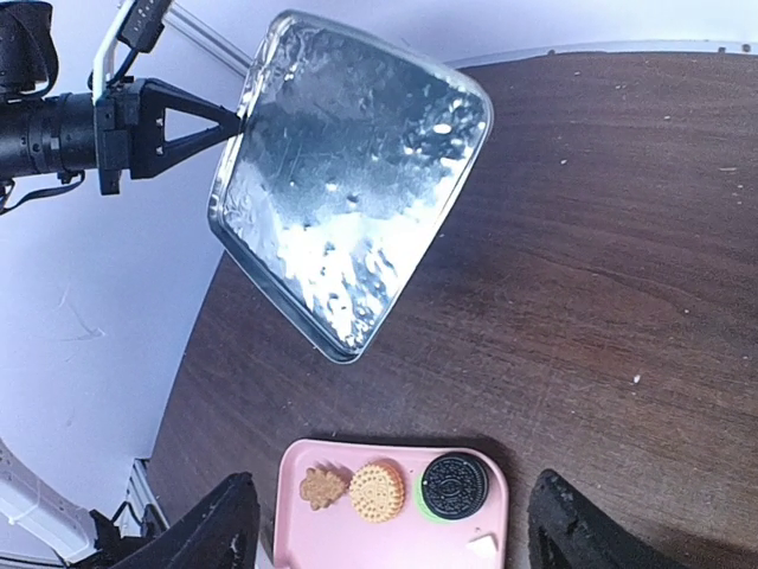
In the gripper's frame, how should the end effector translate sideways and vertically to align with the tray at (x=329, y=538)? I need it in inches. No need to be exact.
left by 2 and down by 9
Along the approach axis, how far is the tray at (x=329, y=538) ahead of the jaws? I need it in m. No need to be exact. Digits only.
0.12
